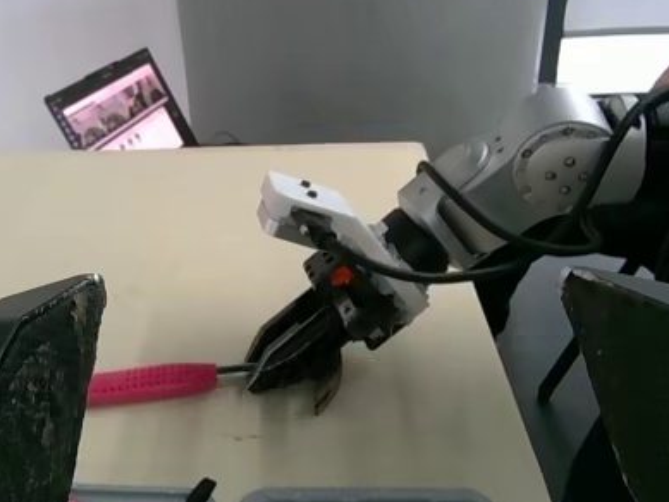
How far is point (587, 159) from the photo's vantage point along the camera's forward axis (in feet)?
1.100

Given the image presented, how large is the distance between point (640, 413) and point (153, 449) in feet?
1.019

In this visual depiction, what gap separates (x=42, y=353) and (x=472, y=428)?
1.073 ft

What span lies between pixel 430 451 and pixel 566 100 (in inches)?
7.47

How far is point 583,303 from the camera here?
104mm

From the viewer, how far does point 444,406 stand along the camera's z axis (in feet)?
1.273

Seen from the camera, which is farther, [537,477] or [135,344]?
[135,344]

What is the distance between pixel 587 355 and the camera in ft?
0.342

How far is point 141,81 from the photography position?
107.1cm

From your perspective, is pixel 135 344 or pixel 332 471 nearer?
pixel 332 471

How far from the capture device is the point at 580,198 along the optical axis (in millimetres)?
339

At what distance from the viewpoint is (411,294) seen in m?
0.367

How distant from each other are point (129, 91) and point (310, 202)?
0.796 meters

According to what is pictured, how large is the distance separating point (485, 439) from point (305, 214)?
0.152 meters

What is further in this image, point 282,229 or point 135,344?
point 135,344

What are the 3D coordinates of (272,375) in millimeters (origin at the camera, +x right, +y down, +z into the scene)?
(-36, 71, 392)

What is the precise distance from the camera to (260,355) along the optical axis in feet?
1.325

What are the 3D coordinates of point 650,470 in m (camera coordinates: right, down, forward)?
(0.038, 0.026, 0.086)

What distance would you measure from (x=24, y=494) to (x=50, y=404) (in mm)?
11

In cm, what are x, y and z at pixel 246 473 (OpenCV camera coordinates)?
(-4.4, 11.2, 34.3)

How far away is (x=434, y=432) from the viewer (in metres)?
0.371
